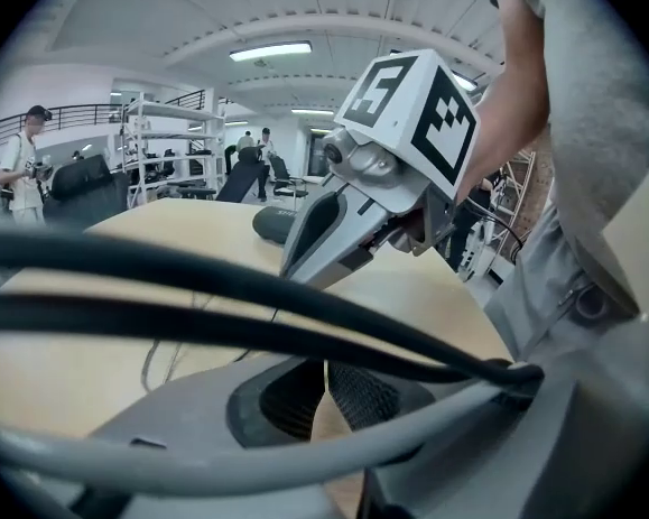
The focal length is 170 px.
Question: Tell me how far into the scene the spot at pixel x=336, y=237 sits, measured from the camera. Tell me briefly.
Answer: It's 0.119 m away.

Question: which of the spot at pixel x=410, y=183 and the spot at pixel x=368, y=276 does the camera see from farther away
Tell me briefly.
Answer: The more distant is the spot at pixel x=368, y=276.

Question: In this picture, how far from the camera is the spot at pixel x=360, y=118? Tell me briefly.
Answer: 0.095 m.

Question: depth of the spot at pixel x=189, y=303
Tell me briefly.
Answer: Roughly 0.164 m from the viewpoint.

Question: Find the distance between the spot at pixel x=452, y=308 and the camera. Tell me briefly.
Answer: About 0.218 m.

